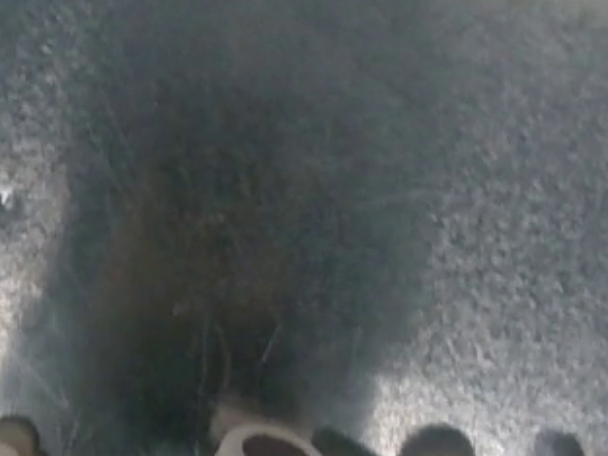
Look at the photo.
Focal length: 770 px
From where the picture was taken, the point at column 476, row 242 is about 4.5 in away.
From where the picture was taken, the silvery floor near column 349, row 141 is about 4.3 in away.
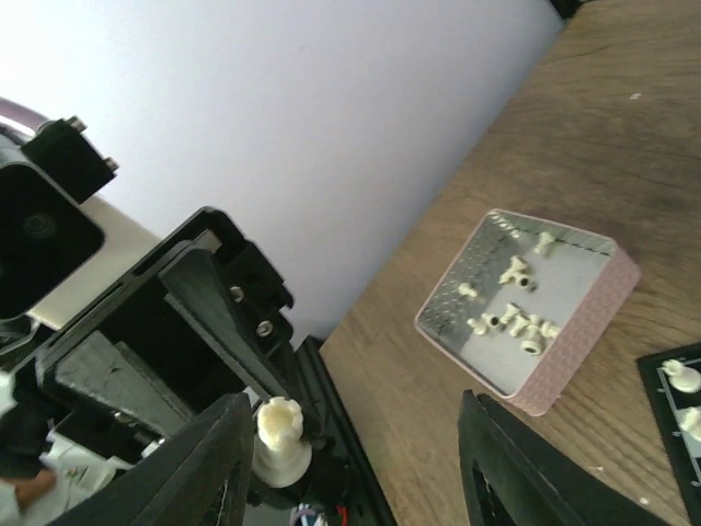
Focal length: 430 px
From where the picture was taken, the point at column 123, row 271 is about 6.7 in away.
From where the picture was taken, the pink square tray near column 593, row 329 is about 14.9 in away.
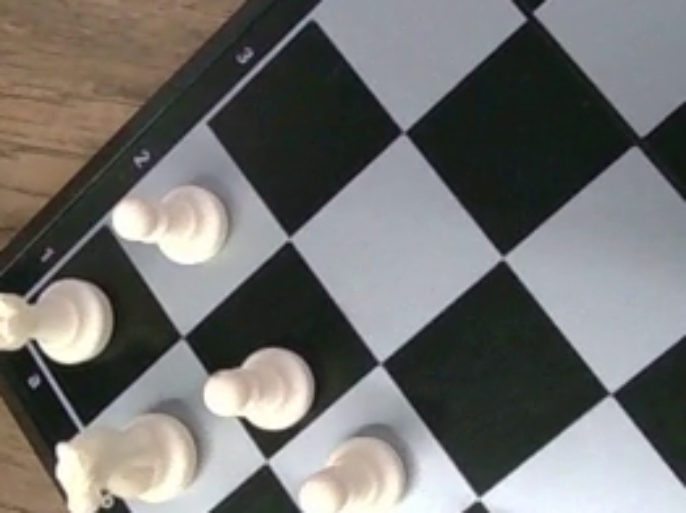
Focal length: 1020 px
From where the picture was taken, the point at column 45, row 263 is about 9.1 in away.
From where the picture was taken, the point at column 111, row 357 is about 8.8 in away.
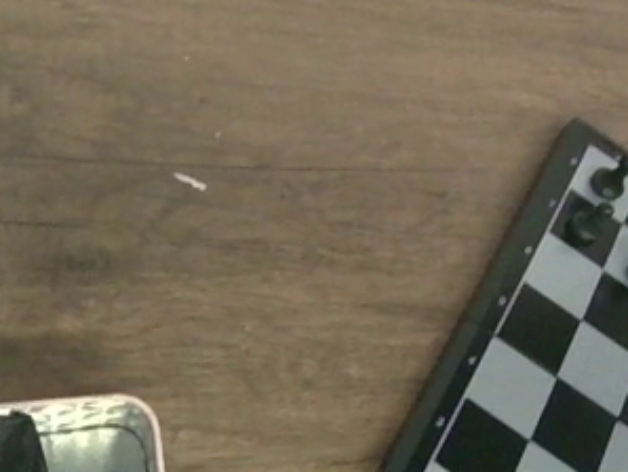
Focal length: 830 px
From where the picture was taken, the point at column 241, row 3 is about 16.9 in away.
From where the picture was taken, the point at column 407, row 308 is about 14.8 in away.
